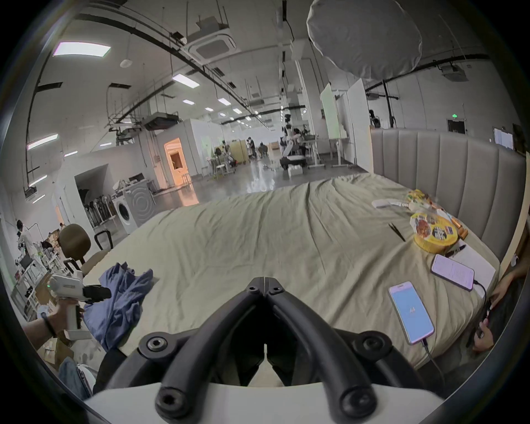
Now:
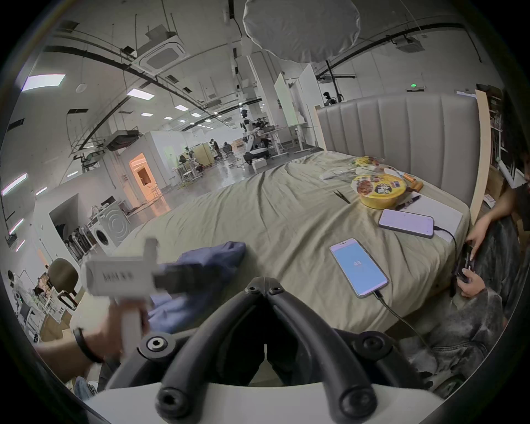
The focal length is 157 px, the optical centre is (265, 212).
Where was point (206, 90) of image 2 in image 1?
[251, 89]
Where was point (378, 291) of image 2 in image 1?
[425, 339]
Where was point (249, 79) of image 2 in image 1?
[294, 84]
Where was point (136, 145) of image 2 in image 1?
[174, 129]
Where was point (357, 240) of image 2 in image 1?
[412, 284]
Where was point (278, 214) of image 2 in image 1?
[332, 237]
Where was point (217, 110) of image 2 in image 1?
[259, 110]
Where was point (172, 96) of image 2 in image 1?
[217, 88]
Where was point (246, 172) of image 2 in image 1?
[279, 177]
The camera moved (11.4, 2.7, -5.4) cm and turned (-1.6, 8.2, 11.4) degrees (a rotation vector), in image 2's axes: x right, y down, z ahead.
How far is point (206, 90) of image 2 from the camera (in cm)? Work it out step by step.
In image 1: (251, 89)
Lens distortion: too large to triangulate
Depth ≈ 572.3 cm
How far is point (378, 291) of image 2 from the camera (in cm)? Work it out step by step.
In image 1: (425, 339)
Lens distortion: too large to triangulate
Depth ≈ 22.1 cm
